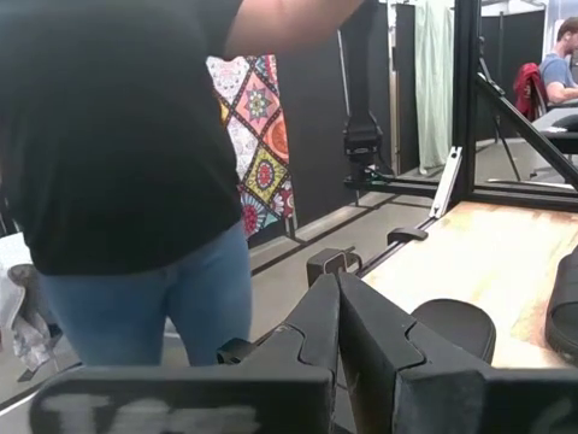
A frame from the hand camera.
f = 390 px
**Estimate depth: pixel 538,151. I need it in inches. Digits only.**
25.8

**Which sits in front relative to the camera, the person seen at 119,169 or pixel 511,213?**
person seen at 119,169

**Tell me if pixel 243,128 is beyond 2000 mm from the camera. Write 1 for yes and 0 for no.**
1

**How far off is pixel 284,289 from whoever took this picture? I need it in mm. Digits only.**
2310

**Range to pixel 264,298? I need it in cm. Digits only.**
224.2

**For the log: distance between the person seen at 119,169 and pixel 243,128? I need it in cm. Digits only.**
214.4

